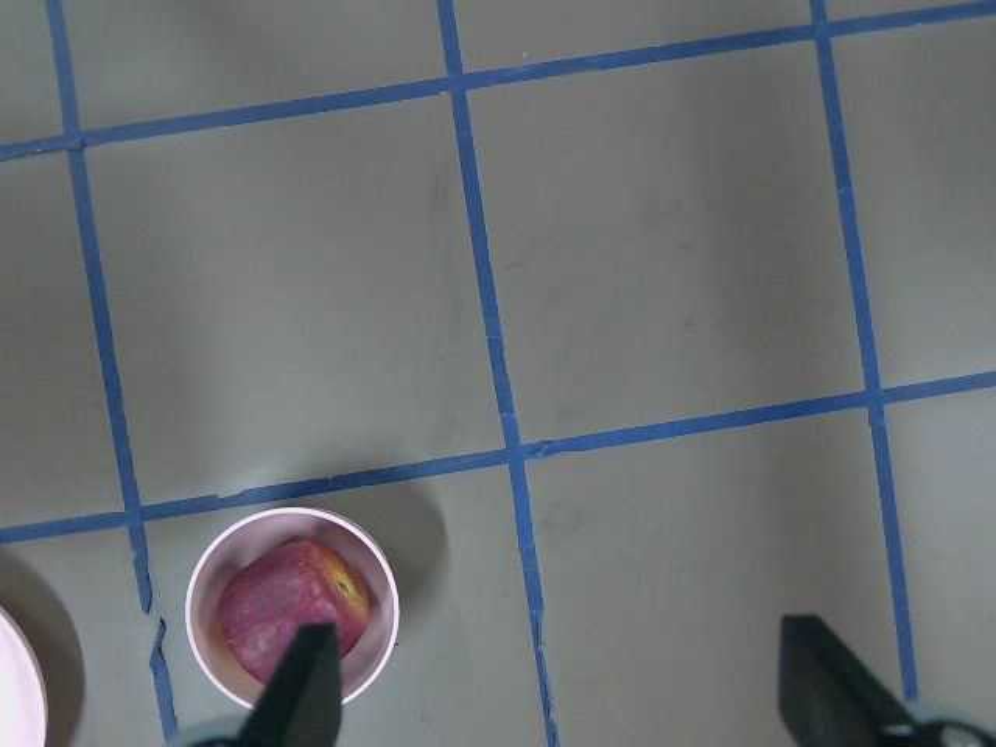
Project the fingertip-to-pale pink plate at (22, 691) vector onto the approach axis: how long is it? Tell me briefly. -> 0.268 m more.
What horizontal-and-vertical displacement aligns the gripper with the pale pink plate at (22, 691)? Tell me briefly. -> 0.313 m left and 0.169 m down should do it.
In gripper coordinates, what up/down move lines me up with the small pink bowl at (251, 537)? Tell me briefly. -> It's 0.072 m down.
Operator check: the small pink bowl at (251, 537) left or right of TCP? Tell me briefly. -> The answer is left.
